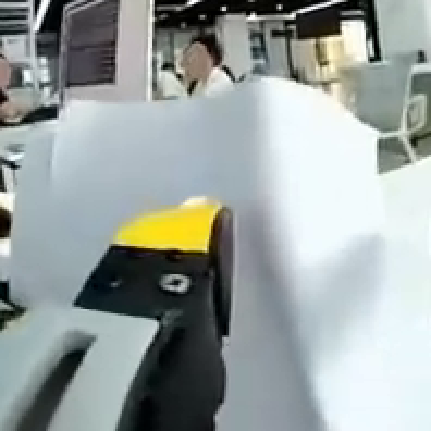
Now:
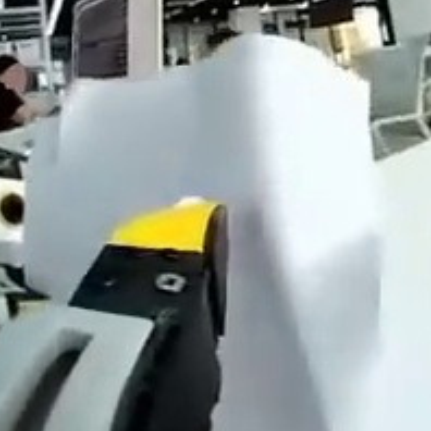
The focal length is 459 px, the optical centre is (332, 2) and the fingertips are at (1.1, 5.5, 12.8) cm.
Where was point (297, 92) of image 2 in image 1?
[301, 109]
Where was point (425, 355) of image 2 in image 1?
[422, 362]
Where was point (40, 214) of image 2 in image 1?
[26, 231]
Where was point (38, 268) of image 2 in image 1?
[22, 284]
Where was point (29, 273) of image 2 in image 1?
[14, 288]
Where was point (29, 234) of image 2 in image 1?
[16, 248]
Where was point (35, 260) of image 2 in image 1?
[21, 273]
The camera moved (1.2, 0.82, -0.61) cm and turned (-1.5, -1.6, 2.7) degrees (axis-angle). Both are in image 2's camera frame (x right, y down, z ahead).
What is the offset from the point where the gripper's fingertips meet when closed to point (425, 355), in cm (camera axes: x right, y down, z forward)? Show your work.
Match in image 1: (422, 362)
Lens distortion: too large to triangulate
Estimated depth ≈ 22.5 cm
Right of the camera ≈ 6.0 cm
Down from the camera ≈ 22.7 cm
Offset = (right, down, depth) - fingertips = (6.0, 22.7, 22.5) - (1.1, 5.5, 12.8) = (4.9, 17.2, 9.7) cm
Is that point where the fingertips would close? no
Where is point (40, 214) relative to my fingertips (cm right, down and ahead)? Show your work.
Match in image 1: (26, 231)
Lens distortion: too large to triangulate
Estimated depth ≈ 22.3 cm
Right of the camera ≈ -18.4 cm
Down from the camera ≈ 13.4 cm
Offset = (right, down, depth) - fingertips = (-18.4, 13.4, 22.3) - (1.1, 5.5, 12.8) = (-19.5, 7.9, 9.5) cm
Is that point where the fingertips would close? no
